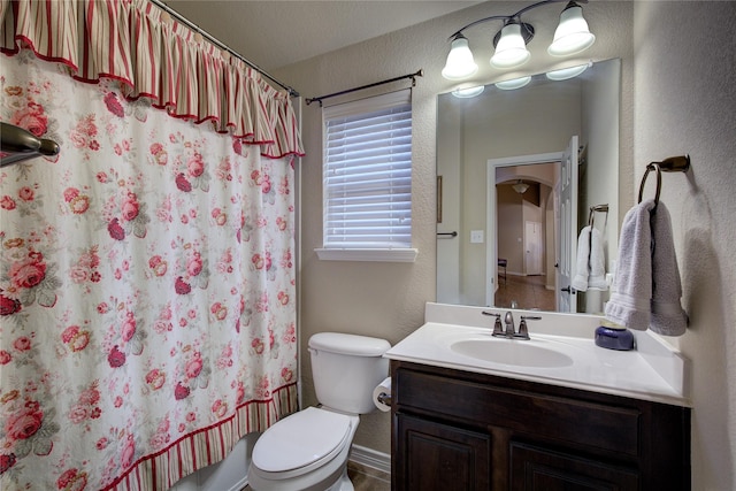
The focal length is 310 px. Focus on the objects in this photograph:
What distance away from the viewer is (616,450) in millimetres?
886

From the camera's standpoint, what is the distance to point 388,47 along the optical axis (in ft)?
5.62

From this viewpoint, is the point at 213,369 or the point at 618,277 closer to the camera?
the point at 618,277

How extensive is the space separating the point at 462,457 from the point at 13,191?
1.61 m

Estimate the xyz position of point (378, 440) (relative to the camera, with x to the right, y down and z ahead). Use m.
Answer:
(0.06, 1.10, 1.73)

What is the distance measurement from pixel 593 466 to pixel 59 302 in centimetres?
166

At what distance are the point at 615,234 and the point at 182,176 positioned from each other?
1.83 meters

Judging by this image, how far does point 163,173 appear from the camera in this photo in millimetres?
1207

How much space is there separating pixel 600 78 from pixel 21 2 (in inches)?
78.6

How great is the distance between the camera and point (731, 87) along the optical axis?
0.62 m

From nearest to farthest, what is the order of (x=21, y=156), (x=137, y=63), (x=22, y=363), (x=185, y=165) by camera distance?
(x=21, y=156)
(x=22, y=363)
(x=137, y=63)
(x=185, y=165)

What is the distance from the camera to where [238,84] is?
1493 mm

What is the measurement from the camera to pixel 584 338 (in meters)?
1.31

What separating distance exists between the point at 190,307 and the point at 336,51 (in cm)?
164

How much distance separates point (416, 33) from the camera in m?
1.63

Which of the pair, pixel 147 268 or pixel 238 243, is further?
pixel 238 243

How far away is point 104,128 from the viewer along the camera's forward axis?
103 cm

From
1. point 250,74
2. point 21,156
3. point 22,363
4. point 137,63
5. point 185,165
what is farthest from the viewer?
point 250,74

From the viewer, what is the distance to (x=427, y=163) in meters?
1.63

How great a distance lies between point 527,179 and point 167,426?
1.87 metres

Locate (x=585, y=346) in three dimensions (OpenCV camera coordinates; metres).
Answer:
(0.87, 0.41, 1.23)

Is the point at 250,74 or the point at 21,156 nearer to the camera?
the point at 21,156

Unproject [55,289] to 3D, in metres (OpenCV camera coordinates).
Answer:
(-0.93, 0.13, 0.91)
